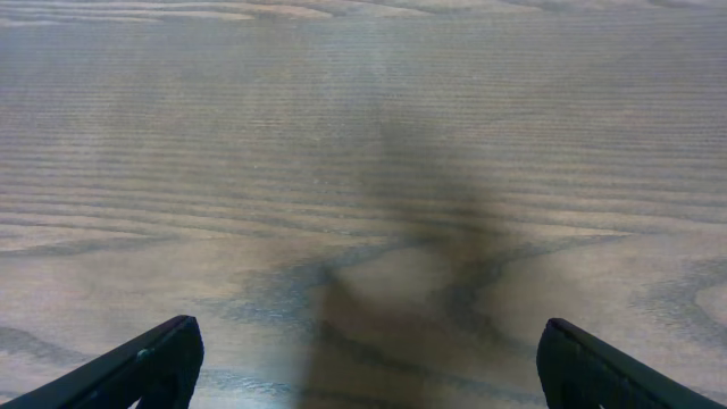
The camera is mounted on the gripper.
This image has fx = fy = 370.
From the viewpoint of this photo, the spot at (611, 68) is 9.7 inches away.
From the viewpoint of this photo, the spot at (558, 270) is 7.5 inches away.
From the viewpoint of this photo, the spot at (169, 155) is 9.1 inches away.
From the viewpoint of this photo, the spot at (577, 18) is 10.6 inches away.
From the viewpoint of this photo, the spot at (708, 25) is 10.3 inches away.
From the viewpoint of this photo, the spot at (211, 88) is 9.9 inches away.
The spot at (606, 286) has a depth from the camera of 7.3 inches.
